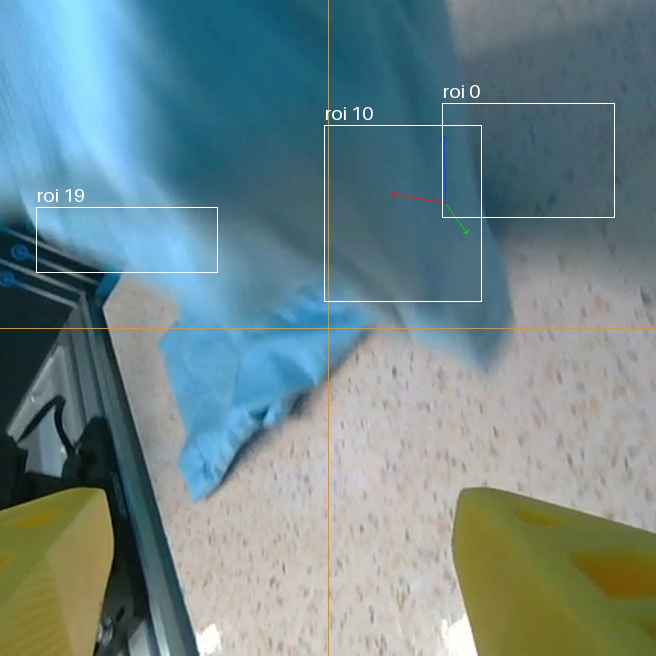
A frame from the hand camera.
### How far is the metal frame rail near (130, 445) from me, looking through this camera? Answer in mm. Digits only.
469

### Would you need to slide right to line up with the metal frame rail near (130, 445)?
no

